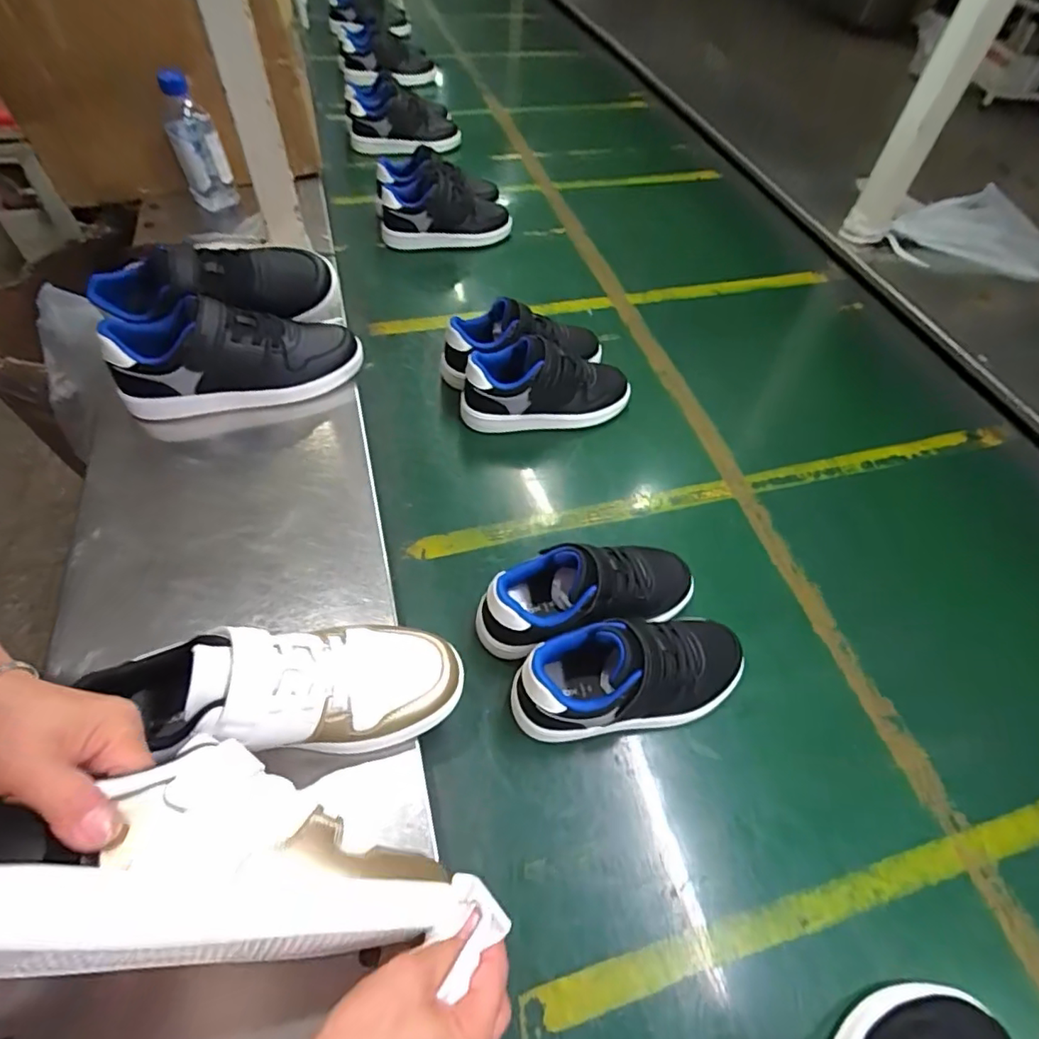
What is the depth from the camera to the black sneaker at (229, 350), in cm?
58.2
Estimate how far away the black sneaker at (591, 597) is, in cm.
48.1
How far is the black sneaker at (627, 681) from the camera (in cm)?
44.4
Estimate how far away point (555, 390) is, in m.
0.59
